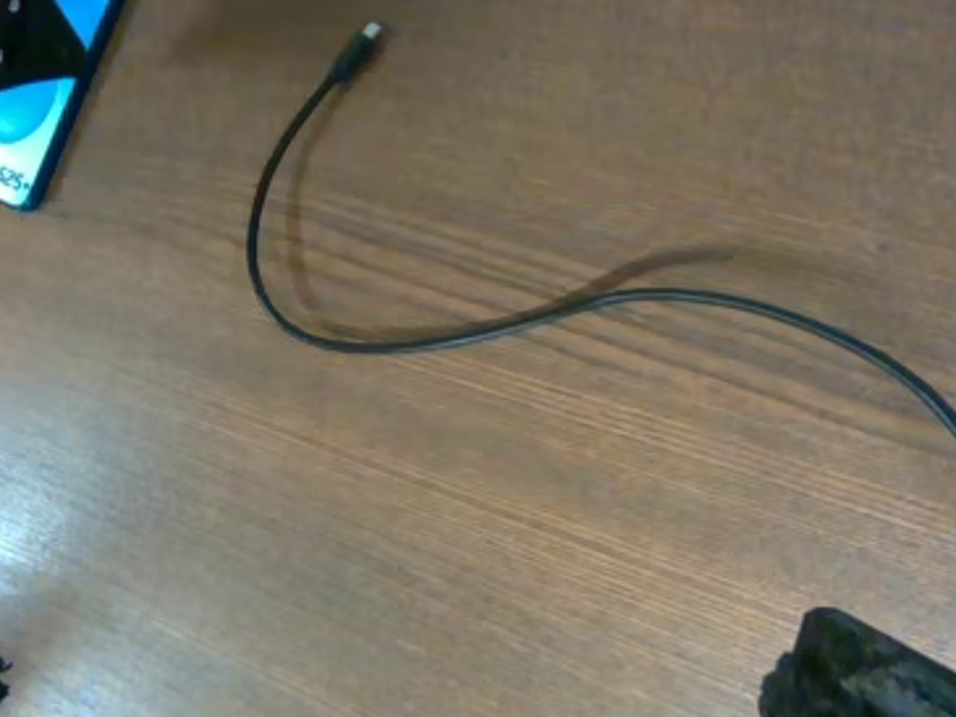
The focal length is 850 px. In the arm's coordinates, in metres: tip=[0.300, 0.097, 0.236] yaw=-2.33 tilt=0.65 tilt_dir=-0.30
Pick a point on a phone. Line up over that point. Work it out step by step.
Phone: pixel (11, 126)
Where the gripper would land: (600, 508)
Offset right in the image ≈ -0.286 m
Offset up in the image ≈ 0.185 m
Image right, in the arm's axes = (cos(yaw), sin(yaw)) = (cos(-2.33), sin(-2.33)) = (-0.688, -0.725)
Image up, in the arm's axes = (-sin(yaw), cos(yaw)) = (0.725, -0.688)
Move = offset right × image right + offset up × image up = -0.286 × (-0.688, -0.725) + 0.185 × (0.725, -0.688) = (0.331, 0.080) m
New position = tip + move = (0.300, 0.097) + (0.331, 0.080) = (0.631, 0.177) m
Distance to move = √(0.331² + 0.080²) = 0.341 m
Lined up to begin with (within 0.02 m)? 0.341 ≥ 0.02, so no
